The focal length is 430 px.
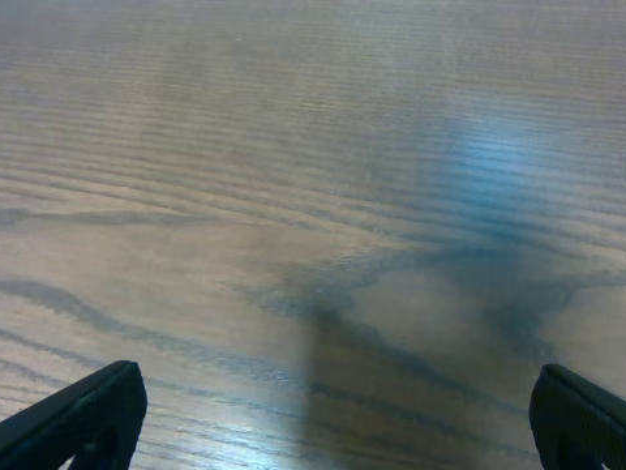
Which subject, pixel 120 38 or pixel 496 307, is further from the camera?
pixel 120 38

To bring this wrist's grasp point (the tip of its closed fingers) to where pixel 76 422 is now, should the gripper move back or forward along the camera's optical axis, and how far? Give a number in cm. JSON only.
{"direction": "back", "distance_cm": 2.0}

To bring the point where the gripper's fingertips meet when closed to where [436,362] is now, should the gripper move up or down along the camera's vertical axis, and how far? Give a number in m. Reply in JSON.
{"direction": "down", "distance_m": 0.024}

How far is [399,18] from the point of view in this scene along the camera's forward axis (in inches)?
10.76

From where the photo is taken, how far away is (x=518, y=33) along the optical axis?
0.255 m

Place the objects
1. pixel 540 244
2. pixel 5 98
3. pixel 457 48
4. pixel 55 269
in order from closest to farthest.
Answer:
pixel 540 244 → pixel 55 269 → pixel 457 48 → pixel 5 98

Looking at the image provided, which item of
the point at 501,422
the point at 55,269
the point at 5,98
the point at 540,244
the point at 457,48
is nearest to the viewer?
the point at 501,422

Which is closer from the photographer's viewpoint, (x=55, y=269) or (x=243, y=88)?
(x=55, y=269)

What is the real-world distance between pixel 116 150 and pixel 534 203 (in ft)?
0.790

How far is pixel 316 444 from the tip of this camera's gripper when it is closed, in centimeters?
10.5

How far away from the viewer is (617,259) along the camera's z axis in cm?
19.4

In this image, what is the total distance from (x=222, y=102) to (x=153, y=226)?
8.9 cm

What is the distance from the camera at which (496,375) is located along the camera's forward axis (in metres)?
0.183

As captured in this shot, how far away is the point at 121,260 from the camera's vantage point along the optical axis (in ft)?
0.764

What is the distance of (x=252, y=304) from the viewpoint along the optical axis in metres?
0.212

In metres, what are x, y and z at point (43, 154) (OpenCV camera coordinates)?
(-0.168, -0.050, 0.271)

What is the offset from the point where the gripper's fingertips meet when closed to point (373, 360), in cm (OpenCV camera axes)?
(2.4, 2.4, 9.8)

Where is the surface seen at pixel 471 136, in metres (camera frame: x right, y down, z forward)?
(0.088, -0.055, 0.231)

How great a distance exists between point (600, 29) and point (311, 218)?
21.2cm

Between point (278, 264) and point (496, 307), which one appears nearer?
point (496, 307)

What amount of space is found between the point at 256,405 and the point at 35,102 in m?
0.249

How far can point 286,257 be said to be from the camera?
0.219m

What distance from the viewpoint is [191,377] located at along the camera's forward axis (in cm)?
20.3

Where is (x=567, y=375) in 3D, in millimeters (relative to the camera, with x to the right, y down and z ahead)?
(52, 28, 83)

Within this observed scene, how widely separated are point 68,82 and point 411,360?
0.283 m

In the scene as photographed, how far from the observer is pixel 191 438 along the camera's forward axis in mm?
192

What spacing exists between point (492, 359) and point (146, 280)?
175 mm
